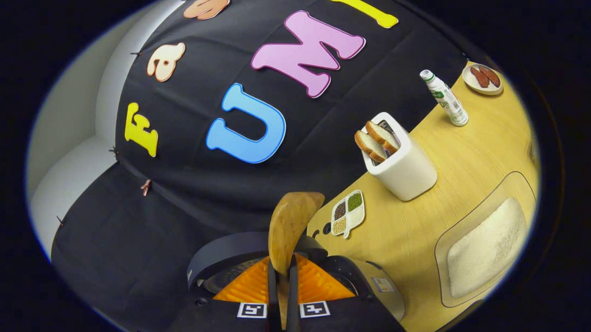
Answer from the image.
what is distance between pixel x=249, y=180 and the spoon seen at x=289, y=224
About 64.4 cm.
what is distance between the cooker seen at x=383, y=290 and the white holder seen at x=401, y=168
About 26.3 cm.
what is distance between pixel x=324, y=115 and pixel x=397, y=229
About 48.0 cm.
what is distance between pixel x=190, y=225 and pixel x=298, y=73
About 96.5 cm.
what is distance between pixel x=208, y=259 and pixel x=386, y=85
About 71.9 cm.
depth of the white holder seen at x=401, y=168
Maybe 30.6 cm.
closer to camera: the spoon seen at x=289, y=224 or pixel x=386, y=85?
The spoon seen at x=289, y=224 is the nearer one.
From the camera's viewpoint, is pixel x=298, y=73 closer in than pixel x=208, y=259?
No.
